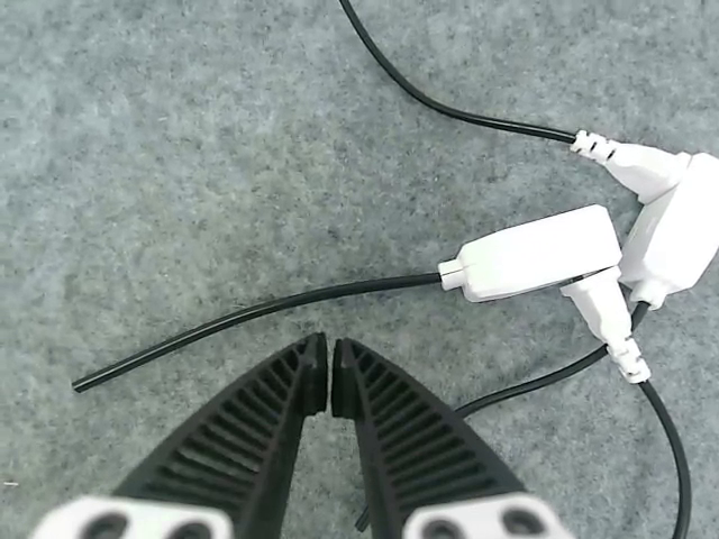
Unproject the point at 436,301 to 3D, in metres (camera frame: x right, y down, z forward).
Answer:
(0.029, 0.013, 0.179)

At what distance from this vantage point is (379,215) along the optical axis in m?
0.184

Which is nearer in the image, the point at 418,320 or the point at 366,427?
the point at 366,427

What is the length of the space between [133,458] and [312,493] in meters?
0.058

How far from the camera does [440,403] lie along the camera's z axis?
104mm

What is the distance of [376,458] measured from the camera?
0.296 feet

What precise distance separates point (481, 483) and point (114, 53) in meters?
0.192

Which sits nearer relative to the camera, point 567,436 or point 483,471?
point 483,471

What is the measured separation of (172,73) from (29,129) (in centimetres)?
5.5

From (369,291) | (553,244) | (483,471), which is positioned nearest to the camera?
(483,471)

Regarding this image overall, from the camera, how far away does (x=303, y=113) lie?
19.0 centimetres

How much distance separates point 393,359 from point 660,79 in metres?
0.156

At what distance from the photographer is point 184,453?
88 millimetres

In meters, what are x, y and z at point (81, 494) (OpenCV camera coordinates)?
(-0.085, 0.072, 0.160)

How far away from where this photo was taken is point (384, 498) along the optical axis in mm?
82

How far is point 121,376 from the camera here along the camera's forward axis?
168 mm

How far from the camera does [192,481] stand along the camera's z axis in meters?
0.082
